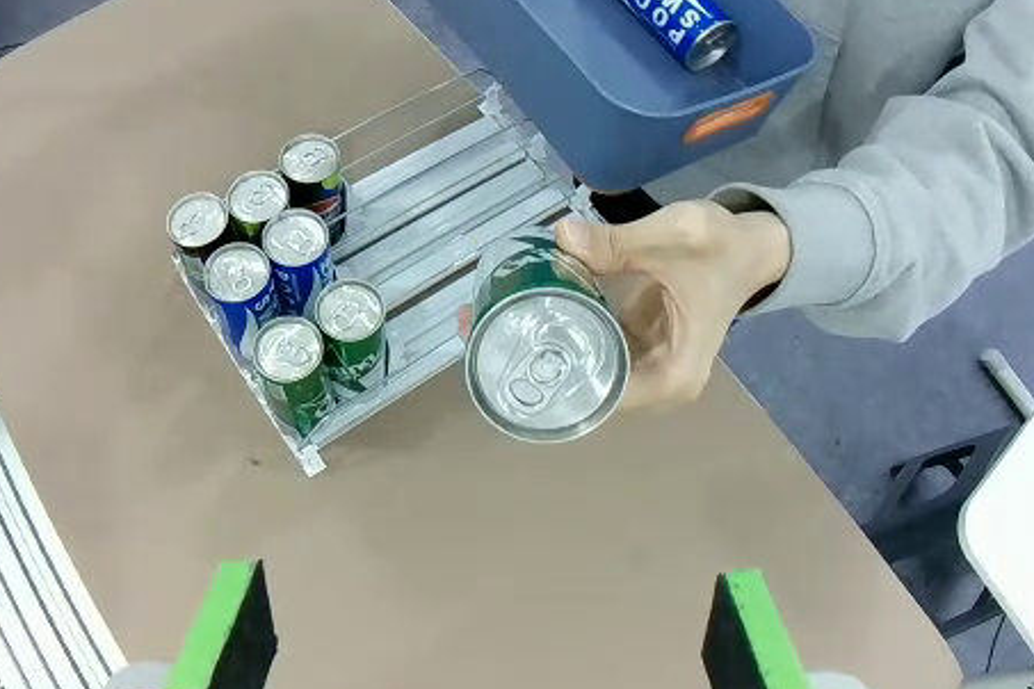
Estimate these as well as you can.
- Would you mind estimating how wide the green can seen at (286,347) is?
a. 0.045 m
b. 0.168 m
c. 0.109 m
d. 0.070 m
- a
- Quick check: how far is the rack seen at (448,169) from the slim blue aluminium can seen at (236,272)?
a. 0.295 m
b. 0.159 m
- a
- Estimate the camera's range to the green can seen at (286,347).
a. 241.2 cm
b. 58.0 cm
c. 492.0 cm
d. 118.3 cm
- b
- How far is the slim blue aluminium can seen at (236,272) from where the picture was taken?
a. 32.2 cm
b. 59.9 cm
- b
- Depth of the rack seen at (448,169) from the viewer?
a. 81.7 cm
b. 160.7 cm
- a
